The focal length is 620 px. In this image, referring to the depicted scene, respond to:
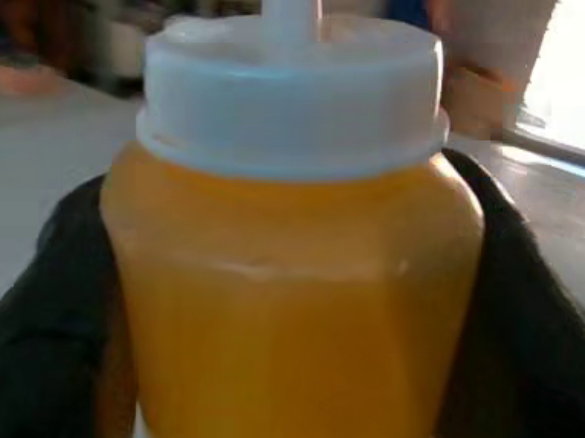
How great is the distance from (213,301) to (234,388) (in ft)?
0.036

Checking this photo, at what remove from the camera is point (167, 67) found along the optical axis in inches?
2.34

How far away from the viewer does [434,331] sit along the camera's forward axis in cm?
6.6

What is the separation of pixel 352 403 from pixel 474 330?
0.048 feet

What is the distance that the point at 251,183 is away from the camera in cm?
6.2

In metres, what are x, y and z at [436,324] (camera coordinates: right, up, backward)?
(0.014, -0.010, -0.066)

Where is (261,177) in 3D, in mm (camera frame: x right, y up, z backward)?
(-3, 4, -61)

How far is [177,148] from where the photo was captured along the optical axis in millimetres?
63

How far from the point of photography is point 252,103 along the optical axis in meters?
0.058

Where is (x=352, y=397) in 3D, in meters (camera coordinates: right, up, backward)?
(0.006, -0.018, -0.066)

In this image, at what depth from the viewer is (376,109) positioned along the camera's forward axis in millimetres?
60

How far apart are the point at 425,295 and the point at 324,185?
1.5 cm

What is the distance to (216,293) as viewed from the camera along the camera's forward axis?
0.195ft

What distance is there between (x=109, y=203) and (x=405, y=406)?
3.8cm

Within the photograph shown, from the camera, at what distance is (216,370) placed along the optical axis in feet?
0.212

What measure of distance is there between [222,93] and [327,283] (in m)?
0.020

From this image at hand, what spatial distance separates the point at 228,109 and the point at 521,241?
34 millimetres

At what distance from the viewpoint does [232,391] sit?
0.066 meters
